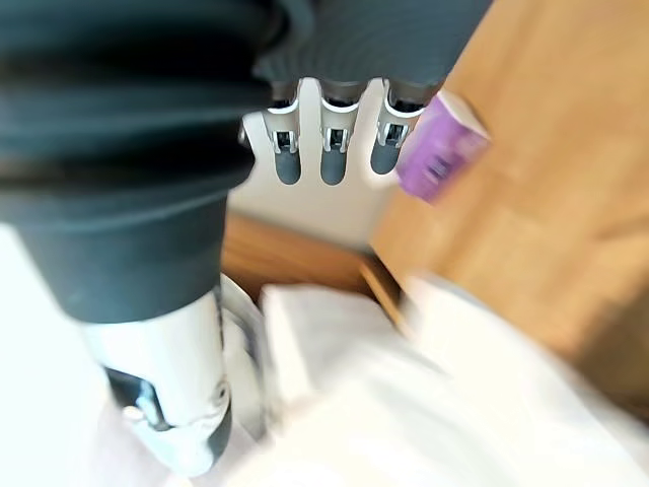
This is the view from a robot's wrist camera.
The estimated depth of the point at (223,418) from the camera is 9.3cm.
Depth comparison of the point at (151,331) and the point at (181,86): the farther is the point at (151,331).
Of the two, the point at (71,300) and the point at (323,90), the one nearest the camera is the point at (71,300).
